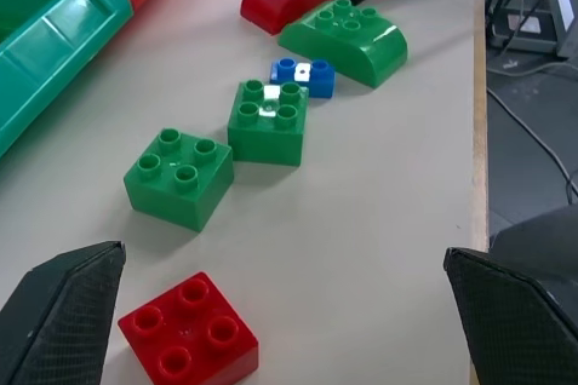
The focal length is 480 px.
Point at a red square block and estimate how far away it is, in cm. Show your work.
Location: (189, 343)
Opposite edges: (146, 372), (239, 317)
Size in the image = √((239 − 146)² + (372 − 317)²) = 108 px
Real size ≈ 3.1 cm
Distance = focal length × real size ÷ size in the image = 480 × 3.1 ÷ 108 = 13.8 cm
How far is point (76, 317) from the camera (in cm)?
7.5
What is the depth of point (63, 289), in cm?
7.3
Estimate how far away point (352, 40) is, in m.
0.246
